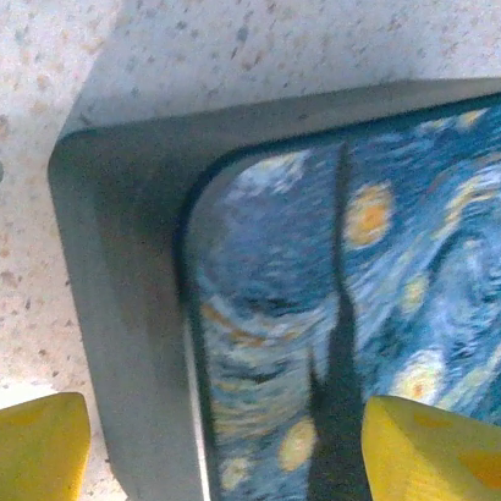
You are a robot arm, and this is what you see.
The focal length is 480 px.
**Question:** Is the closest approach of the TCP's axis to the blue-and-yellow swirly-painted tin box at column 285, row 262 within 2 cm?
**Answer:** nope

